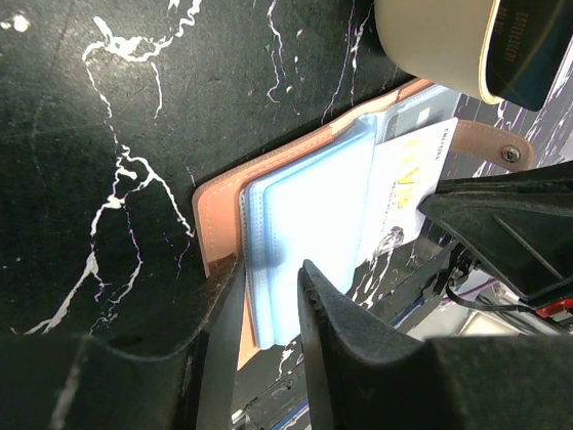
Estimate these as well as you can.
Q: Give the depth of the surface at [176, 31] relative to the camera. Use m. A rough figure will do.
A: roughly 0.09 m
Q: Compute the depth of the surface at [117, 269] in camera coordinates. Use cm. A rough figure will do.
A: roughly 11 cm
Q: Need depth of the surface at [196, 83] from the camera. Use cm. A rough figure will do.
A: roughly 10 cm
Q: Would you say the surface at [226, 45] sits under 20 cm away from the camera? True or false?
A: true
